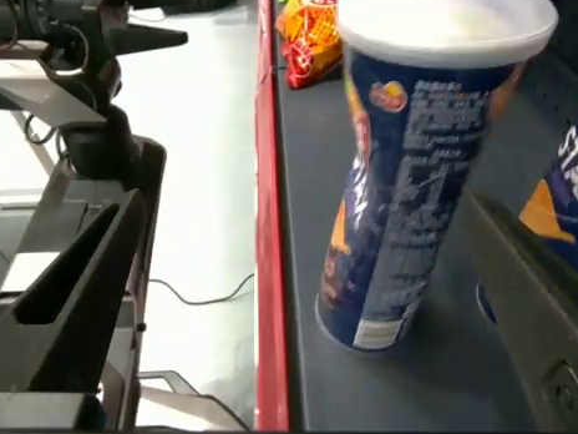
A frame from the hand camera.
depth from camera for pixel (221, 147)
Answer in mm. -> 1835
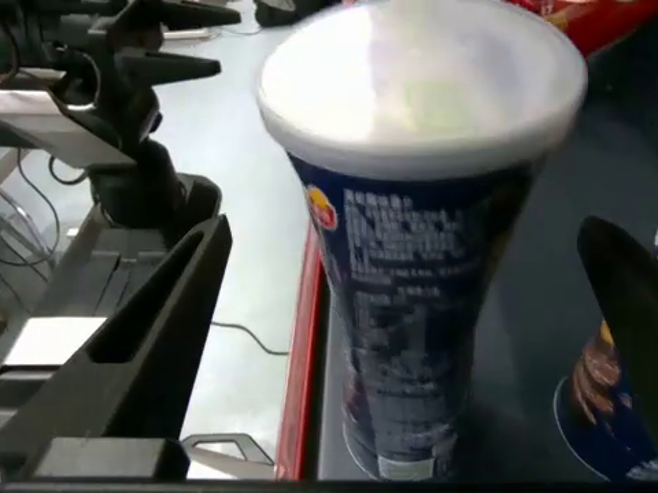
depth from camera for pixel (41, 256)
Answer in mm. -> 1700
